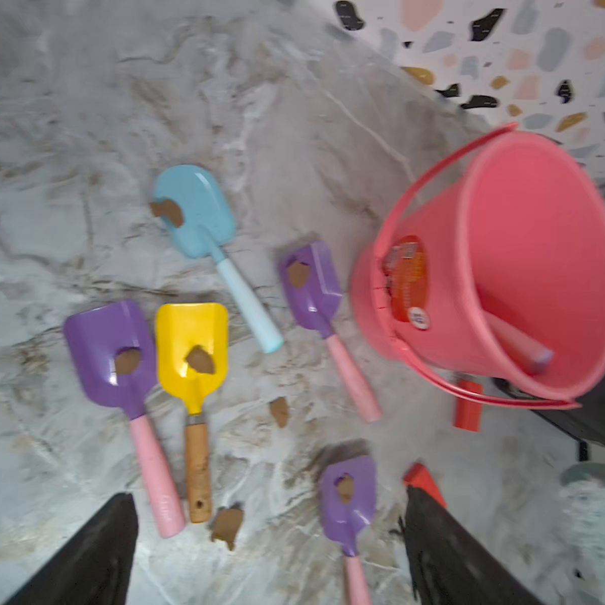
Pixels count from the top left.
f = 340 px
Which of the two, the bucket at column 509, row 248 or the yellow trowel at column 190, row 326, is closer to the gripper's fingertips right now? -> the yellow trowel
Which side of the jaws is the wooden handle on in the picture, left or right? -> left
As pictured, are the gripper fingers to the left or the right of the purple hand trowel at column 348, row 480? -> left
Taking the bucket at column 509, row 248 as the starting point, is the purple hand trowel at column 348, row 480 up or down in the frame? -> down
